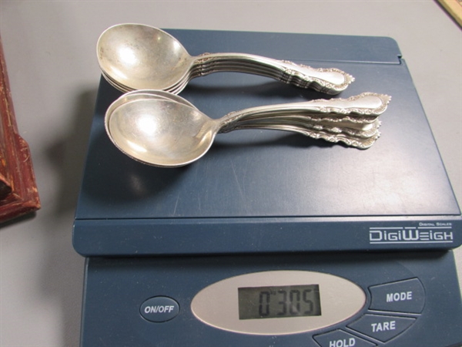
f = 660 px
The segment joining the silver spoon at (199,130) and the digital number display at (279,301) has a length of 8.5 centimeters.
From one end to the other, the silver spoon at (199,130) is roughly 12.6 centimeters.
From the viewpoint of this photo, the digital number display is 29.3 centimeters away.
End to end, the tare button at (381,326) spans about 2.8 centimeters.
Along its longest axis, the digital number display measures 3.6 centimeters.
